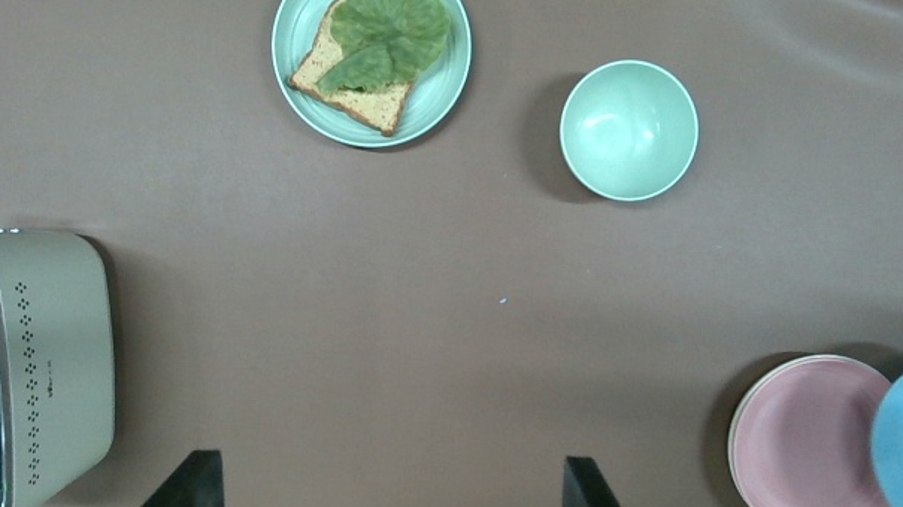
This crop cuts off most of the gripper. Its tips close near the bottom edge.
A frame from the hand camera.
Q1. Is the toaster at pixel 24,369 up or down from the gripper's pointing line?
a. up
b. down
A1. b

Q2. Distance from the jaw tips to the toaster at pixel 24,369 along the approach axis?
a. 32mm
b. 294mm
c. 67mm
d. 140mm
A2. b

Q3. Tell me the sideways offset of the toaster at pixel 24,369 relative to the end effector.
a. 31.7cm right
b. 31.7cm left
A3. b

